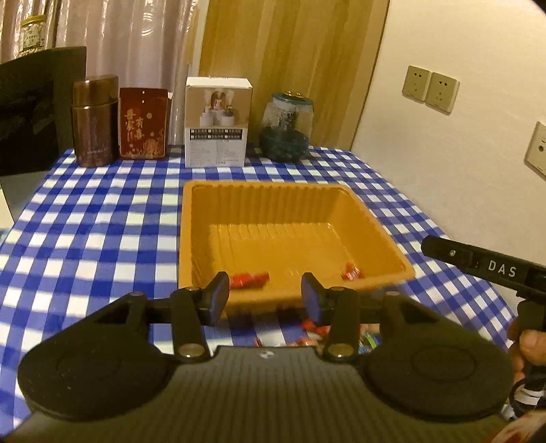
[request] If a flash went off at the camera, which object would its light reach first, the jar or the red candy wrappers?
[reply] the red candy wrappers
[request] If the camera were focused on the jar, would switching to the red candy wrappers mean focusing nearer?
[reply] yes
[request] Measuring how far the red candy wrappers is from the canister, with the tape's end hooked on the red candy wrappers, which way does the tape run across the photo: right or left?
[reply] left
